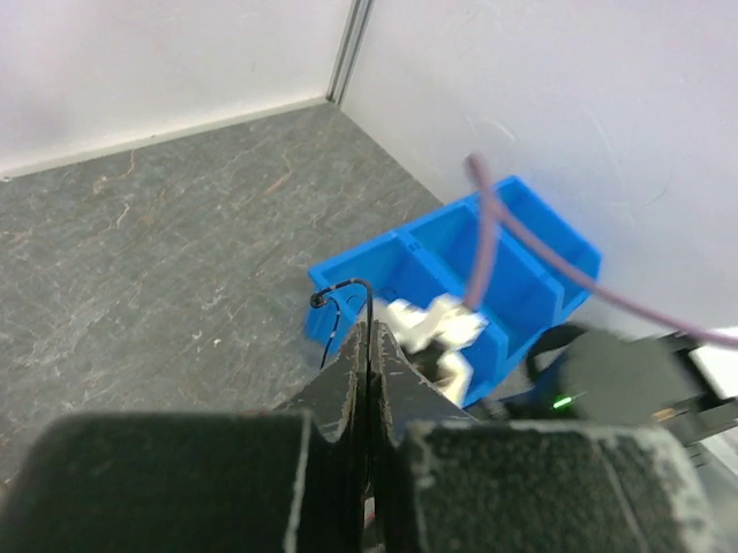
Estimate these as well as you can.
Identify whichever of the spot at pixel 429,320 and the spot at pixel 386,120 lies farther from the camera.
The spot at pixel 386,120.
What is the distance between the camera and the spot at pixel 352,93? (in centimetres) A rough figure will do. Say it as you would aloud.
Ninety-six centimetres.
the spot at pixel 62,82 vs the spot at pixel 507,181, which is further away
The spot at pixel 507,181.
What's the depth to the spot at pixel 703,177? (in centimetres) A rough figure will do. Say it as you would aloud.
Sixty-one centimetres.
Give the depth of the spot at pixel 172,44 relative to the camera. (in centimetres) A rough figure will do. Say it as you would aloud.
Sixty-five centimetres.
